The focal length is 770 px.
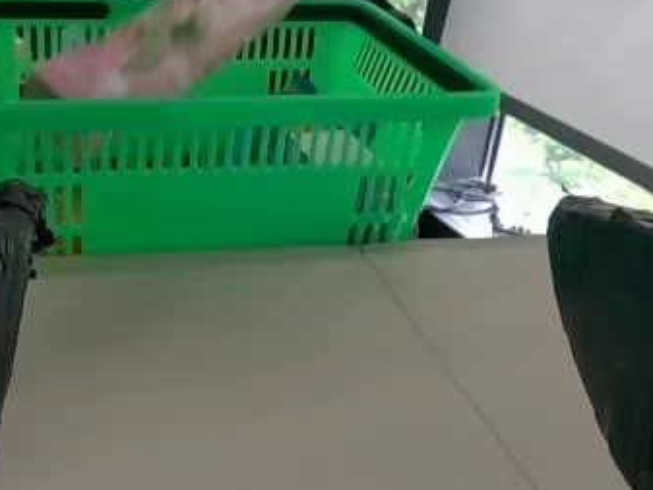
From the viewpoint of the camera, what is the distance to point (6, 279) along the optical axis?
84 millimetres

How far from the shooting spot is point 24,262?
91mm

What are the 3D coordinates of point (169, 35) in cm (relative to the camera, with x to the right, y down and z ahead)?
(-11.0, -14.8, 52.1)

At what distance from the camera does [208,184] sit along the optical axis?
538mm

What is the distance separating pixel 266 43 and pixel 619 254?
707 millimetres

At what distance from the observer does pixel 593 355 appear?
0.318ft

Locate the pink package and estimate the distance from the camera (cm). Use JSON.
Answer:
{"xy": [165, 31], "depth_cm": 52.0}

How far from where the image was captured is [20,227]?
0.294 feet

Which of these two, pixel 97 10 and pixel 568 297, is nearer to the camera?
pixel 568 297

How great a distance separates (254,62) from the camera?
762 mm

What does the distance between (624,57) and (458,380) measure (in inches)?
25.56

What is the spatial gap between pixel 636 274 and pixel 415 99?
1.531 ft

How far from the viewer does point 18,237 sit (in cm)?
8.8

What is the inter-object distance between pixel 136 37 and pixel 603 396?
0.482 meters

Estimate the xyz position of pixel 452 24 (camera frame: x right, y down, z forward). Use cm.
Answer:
(19.1, -33.8, 118.0)

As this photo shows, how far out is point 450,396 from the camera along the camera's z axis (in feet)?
1.479

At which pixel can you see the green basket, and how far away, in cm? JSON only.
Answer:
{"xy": [202, 152], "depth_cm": 52.0}
